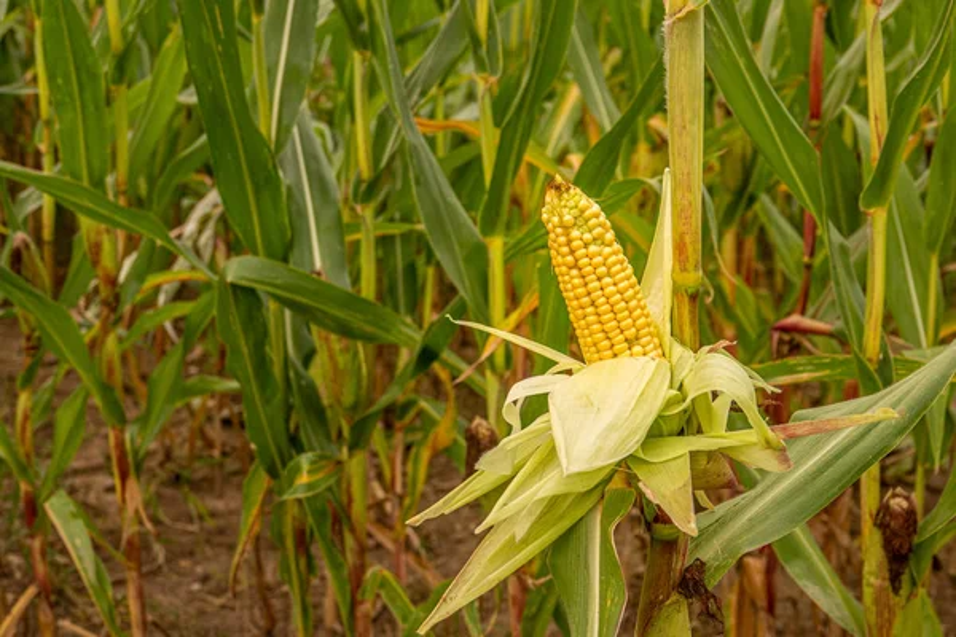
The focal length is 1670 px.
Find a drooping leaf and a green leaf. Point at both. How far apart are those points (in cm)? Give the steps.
Drooping leaf: pixel (254, 373), depth ≈ 201.3 cm
Green leaf: pixel (321, 301), depth ≈ 193.0 cm
Difference across the image ≈ 12.3 cm
Depth difference = 201.3 − 193.0 = 8.3 cm
Total distance = √(difference across the image² + depth difference²) = √(12.3² + 8.3²) = 14.8 cm
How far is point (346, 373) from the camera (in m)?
2.057
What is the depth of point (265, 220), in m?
1.953
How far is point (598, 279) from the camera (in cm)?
133.5
